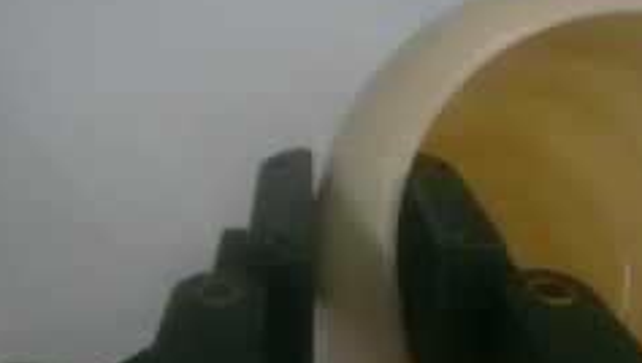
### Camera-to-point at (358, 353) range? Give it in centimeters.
8.9

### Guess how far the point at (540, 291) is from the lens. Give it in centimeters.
7.2

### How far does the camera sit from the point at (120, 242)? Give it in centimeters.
18.9

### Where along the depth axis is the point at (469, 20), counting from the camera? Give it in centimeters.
10.3

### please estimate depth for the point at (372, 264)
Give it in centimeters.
8.9

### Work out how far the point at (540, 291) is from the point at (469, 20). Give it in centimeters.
5.2

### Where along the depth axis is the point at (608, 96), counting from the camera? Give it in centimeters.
15.6

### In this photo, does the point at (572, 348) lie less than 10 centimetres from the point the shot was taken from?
Yes.

